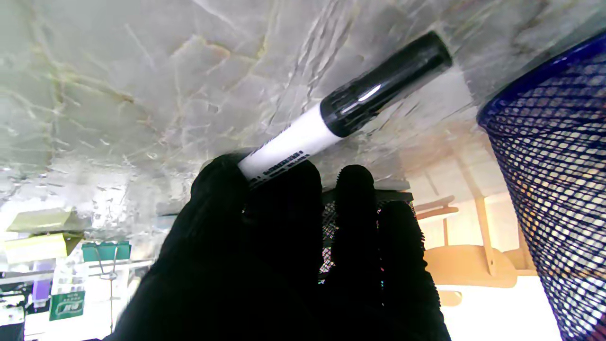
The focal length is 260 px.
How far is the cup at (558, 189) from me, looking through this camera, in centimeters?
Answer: I'd say 8.4 cm.
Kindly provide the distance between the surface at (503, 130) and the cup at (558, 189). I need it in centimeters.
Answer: Estimated: 2.8 cm.
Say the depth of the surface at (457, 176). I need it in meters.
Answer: That's 0.221 m.
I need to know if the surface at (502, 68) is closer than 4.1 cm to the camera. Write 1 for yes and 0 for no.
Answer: 0
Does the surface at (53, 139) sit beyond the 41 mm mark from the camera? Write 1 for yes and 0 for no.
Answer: 1
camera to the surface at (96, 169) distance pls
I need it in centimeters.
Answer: About 11.4 cm.
